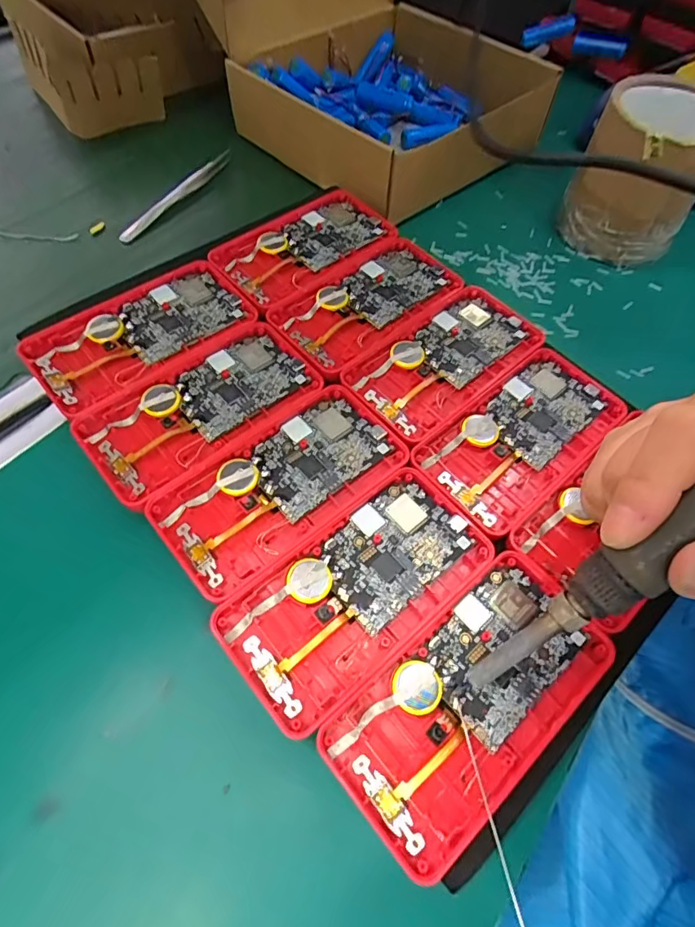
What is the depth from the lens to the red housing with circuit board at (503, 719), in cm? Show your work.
Edge pixels: (599, 627), (384, 844)
Real size across the line of sight ≈ 12.4 cm
Size in the image = √((599 - 384)² + (844 - 627)²) = 305 px
Focal length ≈ 490 px
Distance from the camera = focal length · real size / size in the image = 490 · 12.4 / 305 = 19.9 cm
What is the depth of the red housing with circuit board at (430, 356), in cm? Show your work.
Edge pixels: (375, 414), (514, 310)
Real size across the line of sight ≈ 10.2 cm
Size in the image = √((514 - 375)² + (414 - 310)²) = 174 px
Distance from the camera = focal length · real size / size in the image = 490 · 10.2 / 174 = 28.7 cm
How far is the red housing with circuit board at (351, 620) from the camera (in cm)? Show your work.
Edge pixels: (250, 686), (464, 513)
Real size across the line of sight ≈ 12.2 cm
Size in the image = √((464 - 250)² + (686 - 513)²) = 275 px
Distance from the camera = focal length · real size / size in the image = 490 · 12.2 / 275 = 21.7 cm
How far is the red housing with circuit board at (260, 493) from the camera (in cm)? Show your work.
Edge pixels: (175, 560), (373, 415)
Real size across the line of sight ≈ 12.0 cm
Size in the image = √((373 - 175)² + (560 - 415)²) = 245 px
Distance from the camera = focal length · real size / size in the image = 490 · 12.0 / 245 = 24.0 cm
